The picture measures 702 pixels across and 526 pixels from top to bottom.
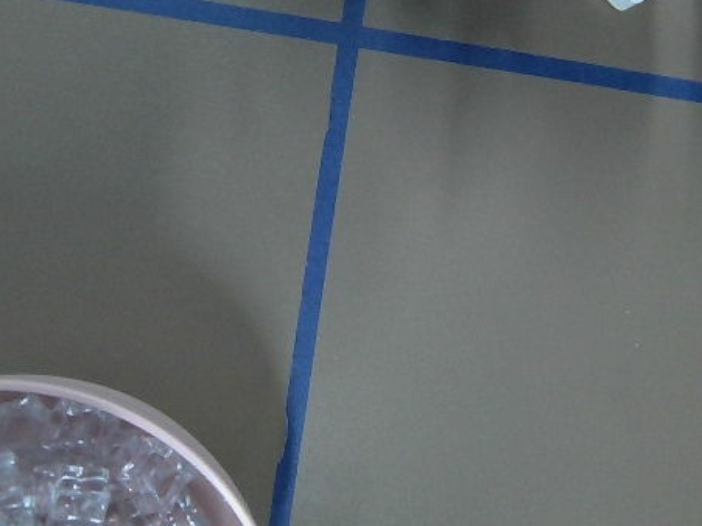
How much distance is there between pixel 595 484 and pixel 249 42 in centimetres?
27.5

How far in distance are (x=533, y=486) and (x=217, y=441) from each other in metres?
0.158

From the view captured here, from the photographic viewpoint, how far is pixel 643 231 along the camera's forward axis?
360 mm

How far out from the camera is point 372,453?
0.355 m

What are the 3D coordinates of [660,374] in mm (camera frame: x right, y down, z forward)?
(155, 56, 368)

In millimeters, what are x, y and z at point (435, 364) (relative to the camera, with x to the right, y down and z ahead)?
(41, 50, 354)

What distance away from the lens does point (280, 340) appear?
0.344m

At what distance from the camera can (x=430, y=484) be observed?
360 mm

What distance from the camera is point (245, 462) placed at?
1.141ft

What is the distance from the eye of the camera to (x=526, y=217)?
0.352m

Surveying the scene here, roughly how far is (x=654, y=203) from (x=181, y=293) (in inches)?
9.22

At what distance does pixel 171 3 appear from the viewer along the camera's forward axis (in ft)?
1.059

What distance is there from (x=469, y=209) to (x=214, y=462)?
167 mm

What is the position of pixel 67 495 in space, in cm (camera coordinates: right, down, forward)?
(-12.0, 9.9, 30.5)

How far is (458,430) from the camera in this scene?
359 mm

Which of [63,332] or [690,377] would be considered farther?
[690,377]

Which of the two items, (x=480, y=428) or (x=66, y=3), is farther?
(x=480, y=428)

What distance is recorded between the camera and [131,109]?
1.068 feet

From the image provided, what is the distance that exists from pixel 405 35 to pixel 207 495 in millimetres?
228
